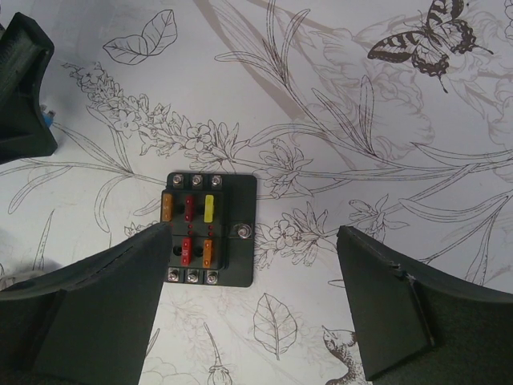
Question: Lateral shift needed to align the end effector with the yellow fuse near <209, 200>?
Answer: Around 2.9 cm to the left.

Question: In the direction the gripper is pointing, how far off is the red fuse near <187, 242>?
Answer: About 3.3 cm along the axis.

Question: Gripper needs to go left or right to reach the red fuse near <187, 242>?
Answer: My answer: left.

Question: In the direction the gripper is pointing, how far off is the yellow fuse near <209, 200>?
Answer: I'd say 5.6 cm.

